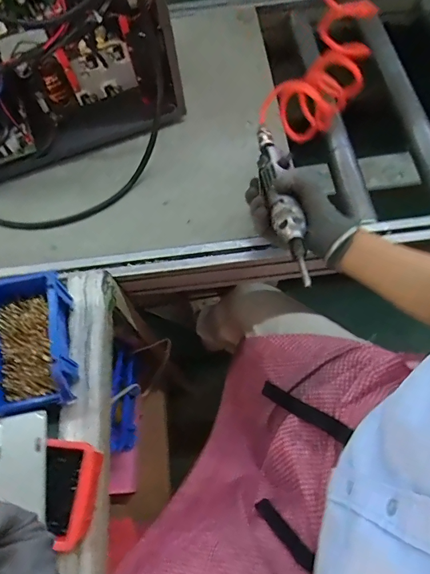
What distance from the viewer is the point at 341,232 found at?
0.510 meters

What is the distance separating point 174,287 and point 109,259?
114 mm

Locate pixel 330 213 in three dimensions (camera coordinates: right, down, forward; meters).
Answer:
(0.147, -0.093, 0.506)

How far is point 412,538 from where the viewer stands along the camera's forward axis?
241mm

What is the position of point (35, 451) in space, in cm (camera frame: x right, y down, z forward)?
(-19.3, 17.7, 42.9)

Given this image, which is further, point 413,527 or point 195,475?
point 195,475

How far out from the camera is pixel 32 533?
311 millimetres

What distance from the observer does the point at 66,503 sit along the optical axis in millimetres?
419

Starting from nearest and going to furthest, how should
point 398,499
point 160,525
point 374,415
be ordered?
point 398,499
point 374,415
point 160,525

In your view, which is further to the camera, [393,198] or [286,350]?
[393,198]

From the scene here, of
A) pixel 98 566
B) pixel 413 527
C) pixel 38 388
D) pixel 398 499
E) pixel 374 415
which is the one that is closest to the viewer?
pixel 413 527

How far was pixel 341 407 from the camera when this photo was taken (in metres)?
0.558

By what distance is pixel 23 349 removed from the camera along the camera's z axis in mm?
503

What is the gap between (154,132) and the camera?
2.199ft

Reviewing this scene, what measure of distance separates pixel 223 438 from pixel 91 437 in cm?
40.8

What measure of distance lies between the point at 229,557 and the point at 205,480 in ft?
0.633

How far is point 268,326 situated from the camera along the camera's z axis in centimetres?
70.0

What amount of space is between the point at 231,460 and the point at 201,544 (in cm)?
18.4

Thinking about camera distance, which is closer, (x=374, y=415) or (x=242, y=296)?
(x=374, y=415)

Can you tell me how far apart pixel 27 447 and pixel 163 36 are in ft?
1.957

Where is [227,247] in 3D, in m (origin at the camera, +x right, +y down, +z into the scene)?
(0.020, -0.061, 0.618)

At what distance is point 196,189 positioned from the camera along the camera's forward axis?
655mm

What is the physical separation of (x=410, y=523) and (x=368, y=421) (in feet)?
0.452
